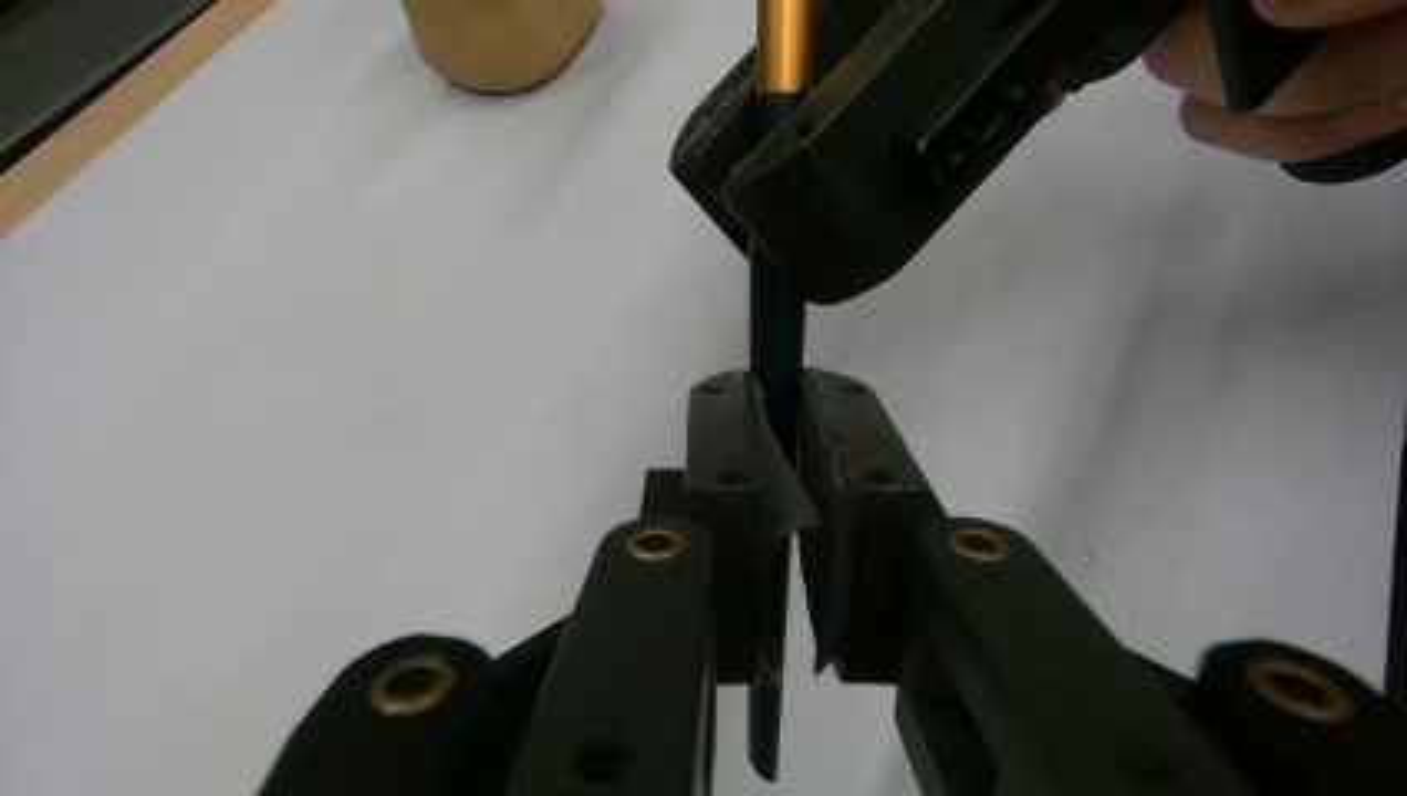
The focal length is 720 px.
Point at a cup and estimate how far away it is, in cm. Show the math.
Position in the image: (499, 41)
Edge pixels: (416, 48), (582, 48)
Apparent size = 582 − 416 = 166 px
Actual size ≈ 6.7 cm
Depth = focal length × actual size / apparent size = 720 × 6.7 / 166 = 29.1 cm
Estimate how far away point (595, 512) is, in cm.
19.8
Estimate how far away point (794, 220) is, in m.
0.089
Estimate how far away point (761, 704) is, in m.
0.115
